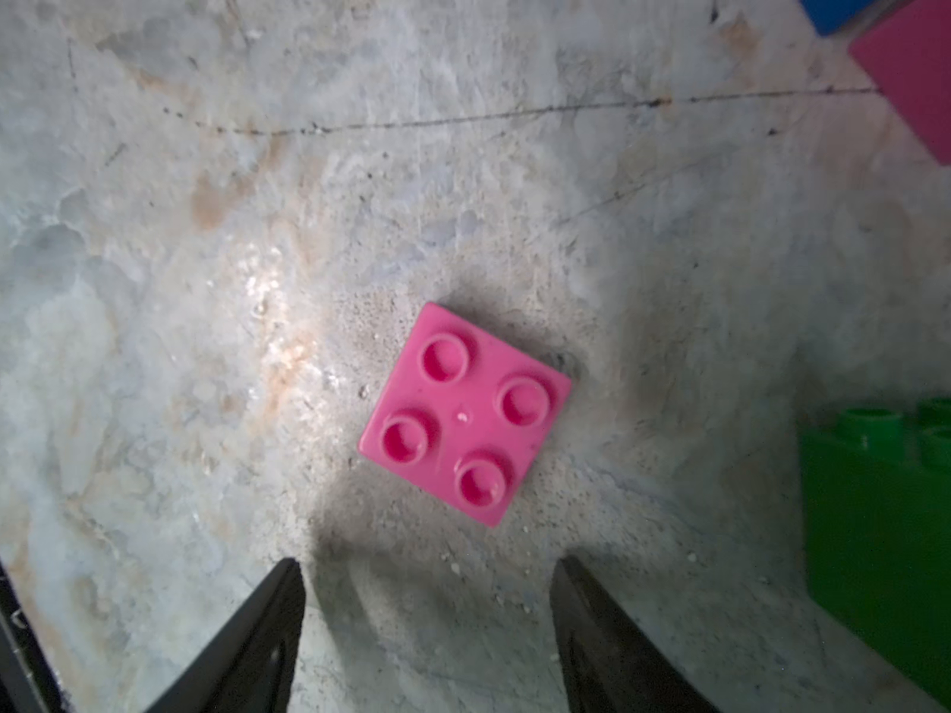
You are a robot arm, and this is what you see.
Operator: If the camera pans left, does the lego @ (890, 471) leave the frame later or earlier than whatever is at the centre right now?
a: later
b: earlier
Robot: b
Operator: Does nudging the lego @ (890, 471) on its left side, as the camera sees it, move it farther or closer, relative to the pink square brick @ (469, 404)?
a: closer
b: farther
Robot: b
